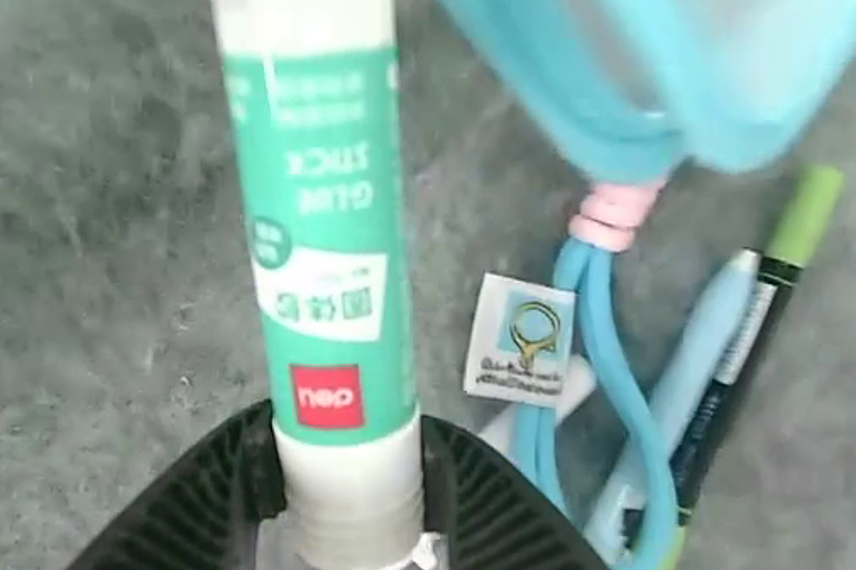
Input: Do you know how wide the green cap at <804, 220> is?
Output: 1.0 cm
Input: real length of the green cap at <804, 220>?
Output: 2.5 cm
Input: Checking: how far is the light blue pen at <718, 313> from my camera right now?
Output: 19.6 cm
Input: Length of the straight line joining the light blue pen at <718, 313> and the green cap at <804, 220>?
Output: 3.1 cm
